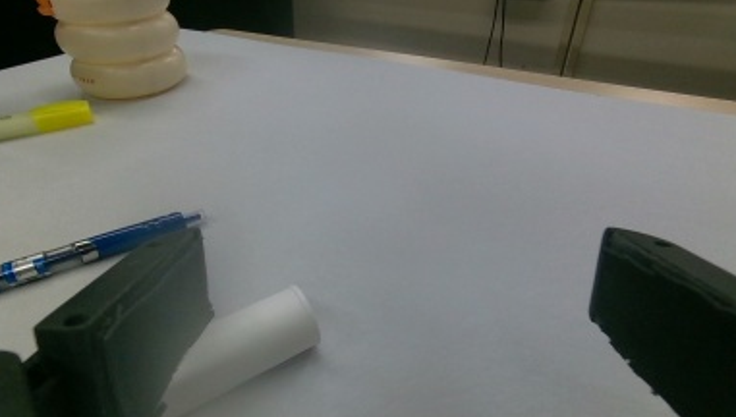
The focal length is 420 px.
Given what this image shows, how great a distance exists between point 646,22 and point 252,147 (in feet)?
4.564

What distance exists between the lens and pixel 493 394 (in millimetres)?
147

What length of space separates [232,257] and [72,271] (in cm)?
7.7

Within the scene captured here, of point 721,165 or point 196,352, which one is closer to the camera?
point 196,352

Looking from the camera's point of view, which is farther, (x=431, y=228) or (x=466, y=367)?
(x=431, y=228)

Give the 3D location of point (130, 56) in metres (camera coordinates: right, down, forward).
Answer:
(-0.206, -0.131, 0.359)

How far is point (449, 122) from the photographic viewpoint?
33.1 cm

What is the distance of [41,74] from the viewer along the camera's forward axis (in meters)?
0.450

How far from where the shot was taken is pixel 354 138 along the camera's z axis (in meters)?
0.311

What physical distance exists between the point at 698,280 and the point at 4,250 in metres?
0.283

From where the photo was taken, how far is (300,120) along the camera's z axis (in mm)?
338

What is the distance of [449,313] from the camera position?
0.580 ft

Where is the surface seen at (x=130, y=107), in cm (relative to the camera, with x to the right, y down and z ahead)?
(-21.1, -9.0, 36.9)

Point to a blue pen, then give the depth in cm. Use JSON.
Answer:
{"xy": [78, 251], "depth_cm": 20.0}

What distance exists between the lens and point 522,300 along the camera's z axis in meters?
0.182

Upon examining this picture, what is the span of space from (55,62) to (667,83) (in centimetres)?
153.1

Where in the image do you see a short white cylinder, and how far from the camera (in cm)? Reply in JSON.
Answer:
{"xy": [242, 348], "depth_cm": 14.1}

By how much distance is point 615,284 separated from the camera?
8.4cm
